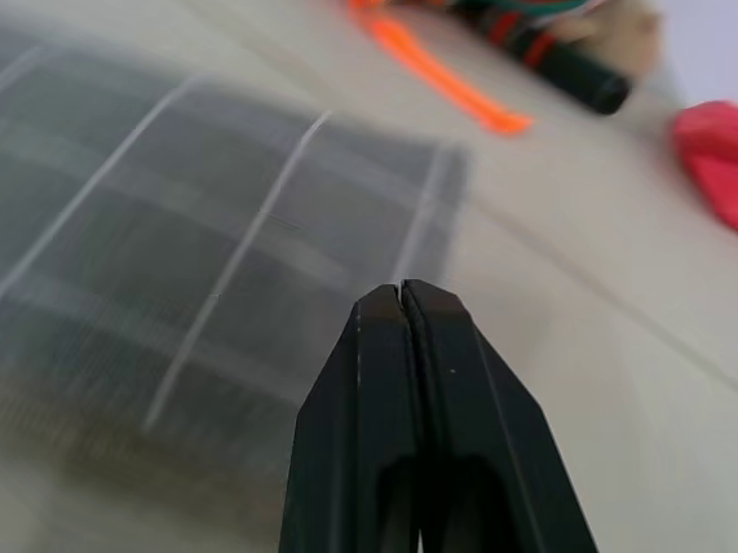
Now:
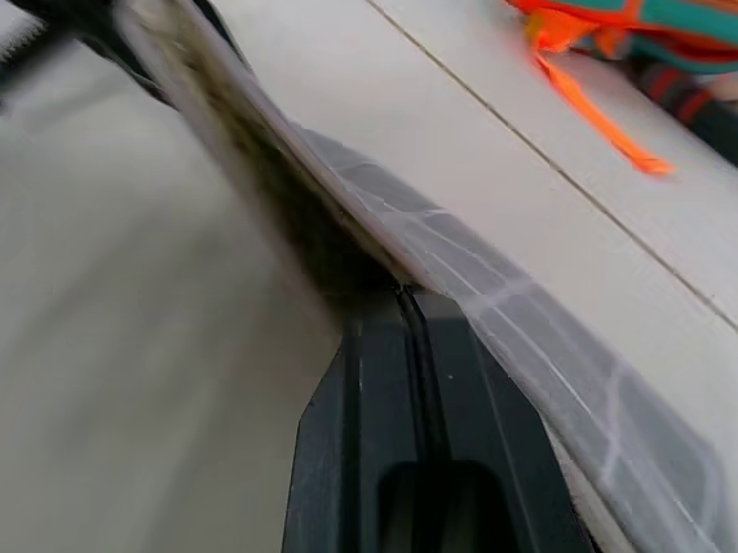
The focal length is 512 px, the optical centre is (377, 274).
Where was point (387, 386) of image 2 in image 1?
on the gripper
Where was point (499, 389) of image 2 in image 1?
on the gripper
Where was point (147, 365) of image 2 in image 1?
out of view
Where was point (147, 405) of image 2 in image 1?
out of view
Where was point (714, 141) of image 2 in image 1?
[565, 86]
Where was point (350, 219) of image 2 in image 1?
moved
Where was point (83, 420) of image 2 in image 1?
out of view
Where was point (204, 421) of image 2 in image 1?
out of view
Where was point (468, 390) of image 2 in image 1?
on the gripper
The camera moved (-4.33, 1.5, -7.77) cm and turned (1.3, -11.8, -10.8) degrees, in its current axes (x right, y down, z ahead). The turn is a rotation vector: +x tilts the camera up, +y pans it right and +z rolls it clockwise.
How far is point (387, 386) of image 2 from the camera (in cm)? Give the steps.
Match in image 1: it moves with the camera, so can't triangulate
Depth by eye ~ 6.4 cm
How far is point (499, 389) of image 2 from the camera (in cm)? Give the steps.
Match in image 1: it moves with the camera, so can't triangulate
Depth by eye ~ 6.5 cm
